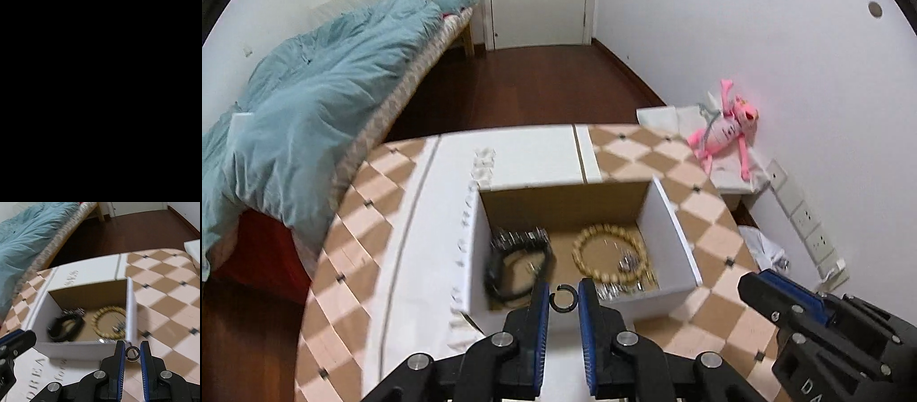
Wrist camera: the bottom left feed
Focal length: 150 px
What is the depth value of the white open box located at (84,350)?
About 0.214 m.
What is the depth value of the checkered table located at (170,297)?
About 0.280 m.
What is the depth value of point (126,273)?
About 0.372 m.
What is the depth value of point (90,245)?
About 1.631 m.
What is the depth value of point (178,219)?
About 1.566 m.
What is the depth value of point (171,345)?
About 0.217 m.
